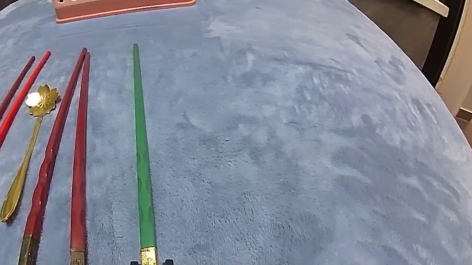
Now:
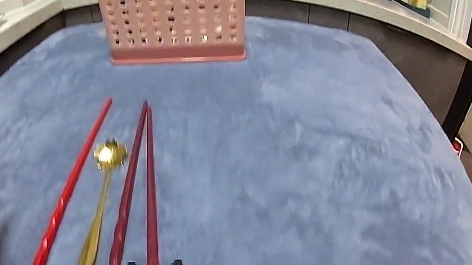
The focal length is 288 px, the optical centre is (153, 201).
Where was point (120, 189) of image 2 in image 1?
[49, 131]
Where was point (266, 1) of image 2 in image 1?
out of view
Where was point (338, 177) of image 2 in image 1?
[298, 102]
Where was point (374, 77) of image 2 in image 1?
[337, 17]
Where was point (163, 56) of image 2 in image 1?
[107, 8]
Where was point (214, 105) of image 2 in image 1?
[157, 44]
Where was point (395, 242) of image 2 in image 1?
[375, 168]
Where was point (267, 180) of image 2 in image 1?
[214, 106]
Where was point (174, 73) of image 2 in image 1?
[118, 22]
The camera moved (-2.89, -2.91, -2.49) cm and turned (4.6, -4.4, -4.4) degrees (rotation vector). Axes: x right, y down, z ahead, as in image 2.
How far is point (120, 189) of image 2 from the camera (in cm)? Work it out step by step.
Match in image 1: (49, 131)
Lens distortion: too large to triangulate
Depth by eye ≈ 22.4 cm
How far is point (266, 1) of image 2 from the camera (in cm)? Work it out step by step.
Match in image 1: out of view, so can't triangulate
Depth by eye ≈ 55.6 cm
